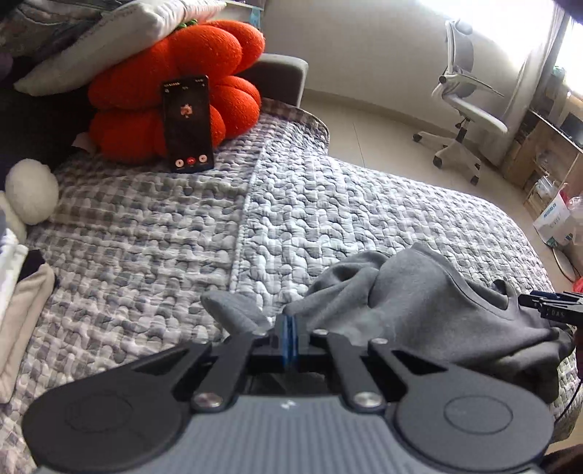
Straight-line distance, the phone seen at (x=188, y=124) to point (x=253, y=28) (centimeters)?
24.1 cm or so.
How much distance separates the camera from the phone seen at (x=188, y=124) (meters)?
Approximately 0.363 m.
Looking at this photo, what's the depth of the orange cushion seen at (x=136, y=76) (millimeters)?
Estimated at 302 mm.
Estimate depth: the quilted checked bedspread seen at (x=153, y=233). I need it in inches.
Depth: 12.5 in.
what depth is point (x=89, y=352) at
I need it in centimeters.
Point (x=89, y=352) sits about 21.0 cm away.
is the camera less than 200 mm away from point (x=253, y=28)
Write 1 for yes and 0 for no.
0
